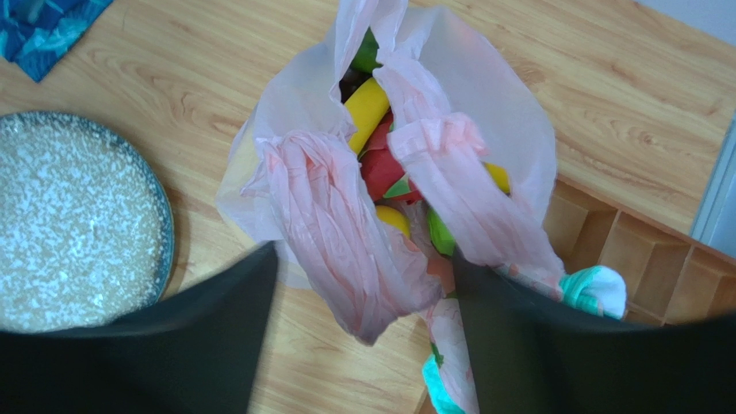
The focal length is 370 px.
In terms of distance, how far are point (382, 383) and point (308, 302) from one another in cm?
11.8

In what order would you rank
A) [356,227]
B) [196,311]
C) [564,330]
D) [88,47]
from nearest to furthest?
1. [564,330]
2. [196,311]
3. [356,227]
4. [88,47]

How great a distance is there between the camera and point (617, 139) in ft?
1.411

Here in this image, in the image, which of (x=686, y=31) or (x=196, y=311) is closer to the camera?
(x=196, y=311)

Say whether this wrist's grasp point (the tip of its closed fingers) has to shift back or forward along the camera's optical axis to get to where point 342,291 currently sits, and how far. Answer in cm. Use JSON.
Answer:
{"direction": "back", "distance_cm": 3.0}

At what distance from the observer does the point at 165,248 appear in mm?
383

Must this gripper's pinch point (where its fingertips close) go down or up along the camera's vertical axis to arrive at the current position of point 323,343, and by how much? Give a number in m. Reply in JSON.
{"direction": "down", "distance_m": 0.132}

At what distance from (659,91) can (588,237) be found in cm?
20.6

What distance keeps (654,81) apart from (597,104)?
77 millimetres

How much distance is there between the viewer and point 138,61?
1.351 feet

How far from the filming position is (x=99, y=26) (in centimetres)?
41.3

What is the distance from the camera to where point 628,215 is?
0.380 meters

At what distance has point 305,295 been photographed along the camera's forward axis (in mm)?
403

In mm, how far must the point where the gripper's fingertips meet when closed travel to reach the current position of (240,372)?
66

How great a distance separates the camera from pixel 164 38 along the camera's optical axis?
41.5 centimetres

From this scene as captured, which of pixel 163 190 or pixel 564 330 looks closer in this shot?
pixel 564 330

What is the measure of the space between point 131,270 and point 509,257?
1.308 feet

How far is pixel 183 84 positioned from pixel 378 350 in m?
0.365

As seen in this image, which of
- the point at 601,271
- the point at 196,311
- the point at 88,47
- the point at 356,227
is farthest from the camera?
the point at 88,47

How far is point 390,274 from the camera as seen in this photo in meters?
0.120

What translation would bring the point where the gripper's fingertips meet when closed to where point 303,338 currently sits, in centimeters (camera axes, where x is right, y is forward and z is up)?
(-6.4, 24.9, -12.6)

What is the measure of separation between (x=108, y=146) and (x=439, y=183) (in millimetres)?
402

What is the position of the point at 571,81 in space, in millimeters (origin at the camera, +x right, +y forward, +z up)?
(245, 433, 146)

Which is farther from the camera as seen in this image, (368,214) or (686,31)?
(686,31)

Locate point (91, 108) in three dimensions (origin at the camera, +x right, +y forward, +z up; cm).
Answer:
(-30.1, 40.6, 10.7)

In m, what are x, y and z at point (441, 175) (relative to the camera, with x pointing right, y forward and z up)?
(0.026, 0.125, 0.010)

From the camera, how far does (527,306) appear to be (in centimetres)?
8.1
